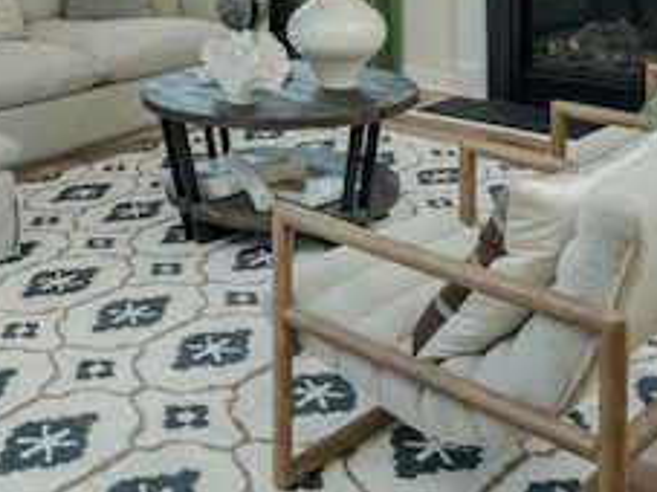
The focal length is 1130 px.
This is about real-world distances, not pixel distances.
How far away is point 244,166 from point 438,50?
2653 mm

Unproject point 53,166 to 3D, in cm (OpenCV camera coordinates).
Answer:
(-115, -33, 462)

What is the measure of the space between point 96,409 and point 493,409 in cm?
107

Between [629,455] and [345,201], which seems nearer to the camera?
[629,455]

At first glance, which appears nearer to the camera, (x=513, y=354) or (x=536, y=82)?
(x=513, y=354)

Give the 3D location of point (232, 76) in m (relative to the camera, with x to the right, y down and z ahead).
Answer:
(-0.30, -0.53, 3.49)

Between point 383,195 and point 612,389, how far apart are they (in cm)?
217

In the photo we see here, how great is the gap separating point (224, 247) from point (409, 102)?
29.4 inches

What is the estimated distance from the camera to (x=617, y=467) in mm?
1754

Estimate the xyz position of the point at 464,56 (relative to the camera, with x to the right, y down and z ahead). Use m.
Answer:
(0.70, -1.00, 5.92)

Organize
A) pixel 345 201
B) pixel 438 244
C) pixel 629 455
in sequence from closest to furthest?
pixel 629 455
pixel 438 244
pixel 345 201

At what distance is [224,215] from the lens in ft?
11.6

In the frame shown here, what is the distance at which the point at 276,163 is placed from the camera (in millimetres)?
3858

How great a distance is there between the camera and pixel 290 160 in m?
3.93

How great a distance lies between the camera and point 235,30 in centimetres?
388

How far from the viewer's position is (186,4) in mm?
5422

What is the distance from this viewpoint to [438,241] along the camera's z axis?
2.45 metres

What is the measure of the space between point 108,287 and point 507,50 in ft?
10.3

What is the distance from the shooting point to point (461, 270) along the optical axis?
180 centimetres

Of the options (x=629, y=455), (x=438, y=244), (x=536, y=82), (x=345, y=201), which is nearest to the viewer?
(x=629, y=455)

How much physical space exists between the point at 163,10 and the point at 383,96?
2.11 meters

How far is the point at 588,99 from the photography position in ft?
18.5

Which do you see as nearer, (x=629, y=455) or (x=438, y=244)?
(x=629, y=455)
